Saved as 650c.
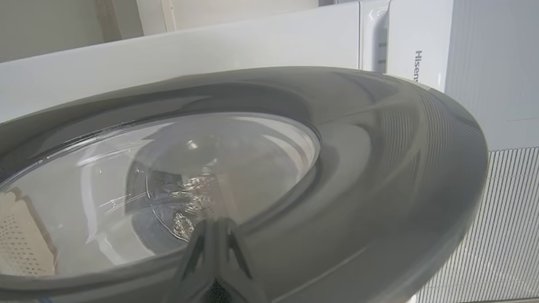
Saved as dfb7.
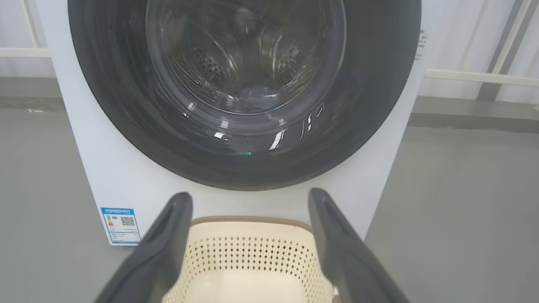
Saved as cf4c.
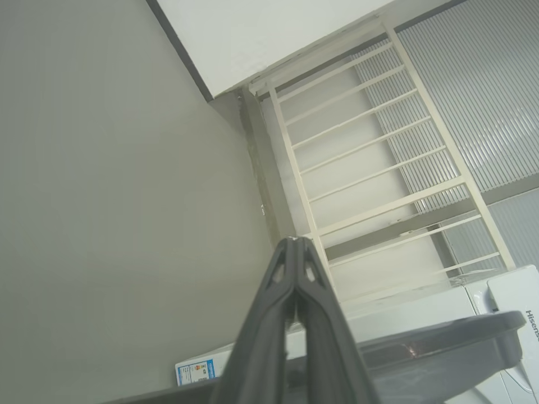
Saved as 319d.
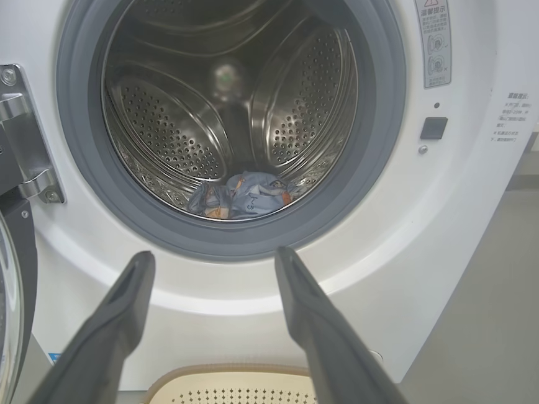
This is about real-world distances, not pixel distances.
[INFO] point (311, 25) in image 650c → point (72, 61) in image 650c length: 33 cm
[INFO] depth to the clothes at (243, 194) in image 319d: 45 cm
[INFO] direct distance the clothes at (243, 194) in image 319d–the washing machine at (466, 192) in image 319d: 26 cm
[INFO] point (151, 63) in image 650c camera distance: 44 cm
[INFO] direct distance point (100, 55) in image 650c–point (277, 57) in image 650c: 24 cm
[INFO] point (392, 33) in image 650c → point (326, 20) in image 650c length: 9 cm
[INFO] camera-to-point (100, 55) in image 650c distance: 44 cm
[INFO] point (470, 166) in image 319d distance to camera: 32 cm
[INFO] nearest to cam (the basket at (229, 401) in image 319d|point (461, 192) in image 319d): point (461, 192) in image 319d
